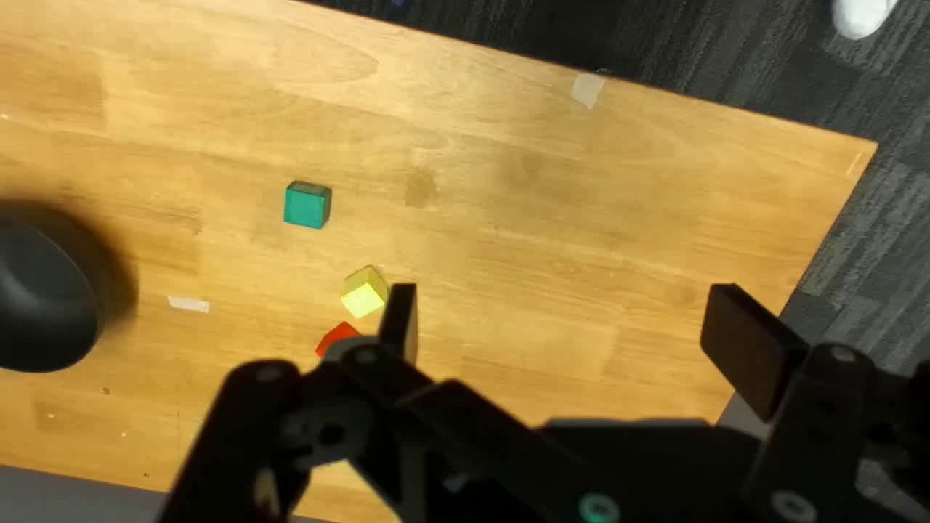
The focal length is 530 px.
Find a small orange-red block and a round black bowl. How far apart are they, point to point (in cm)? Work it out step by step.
Small orange-red block: pixel (336, 337), depth ≈ 54.5 cm
Round black bowl: pixel (43, 298), depth ≈ 53.7 cm
Offset across the image ≈ 29.5 cm
Depth offset = 54.5 − 53.7 = 0.8 cm
Distance = √(offset across the image² + depth offset²) = √(29.5² + 0.8²) = 29.5 cm
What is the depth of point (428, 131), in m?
0.455
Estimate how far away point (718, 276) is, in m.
0.497
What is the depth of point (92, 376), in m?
0.585
